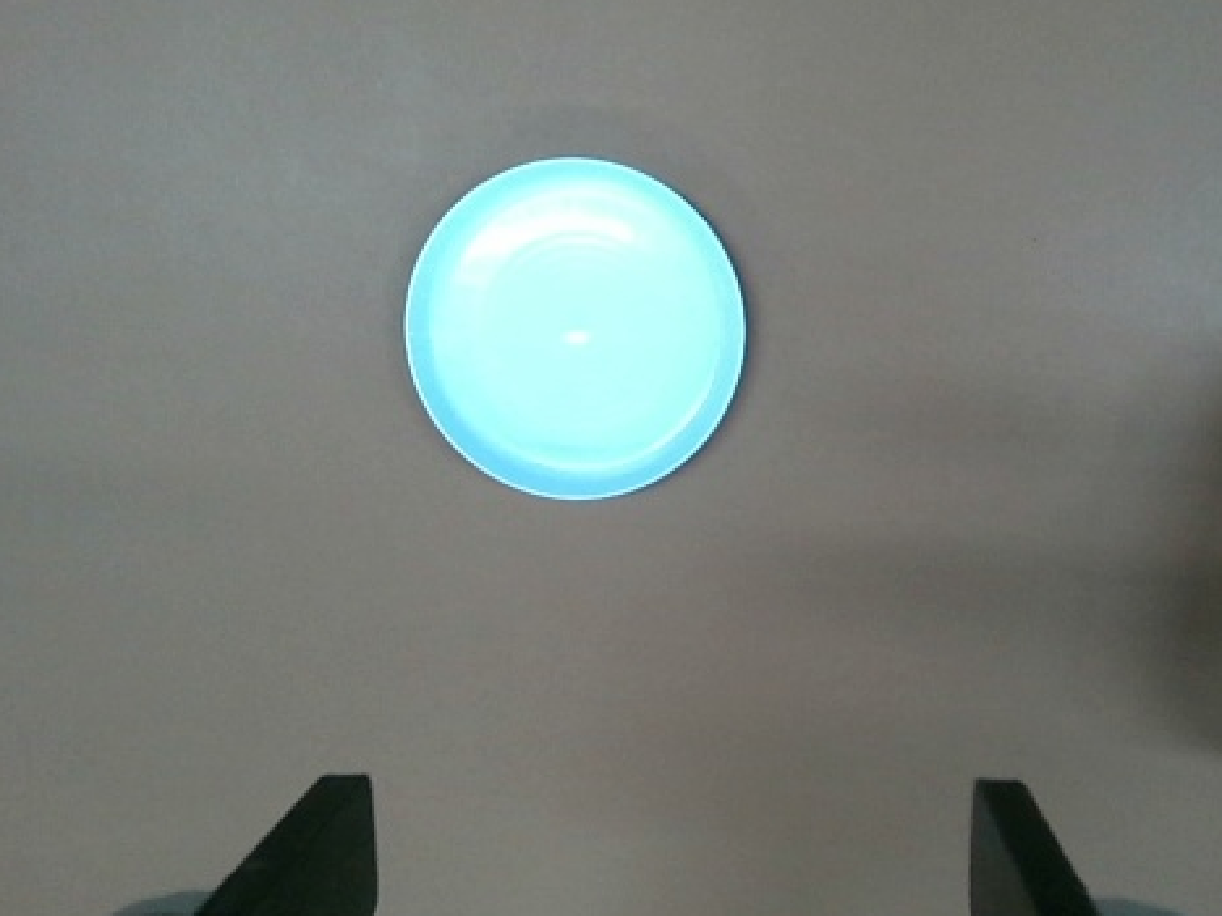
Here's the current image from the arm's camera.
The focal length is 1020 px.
1. Judging by the image, how wide do you think the light blue plate is in cm? Round it. Answer in JSON.
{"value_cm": 18}
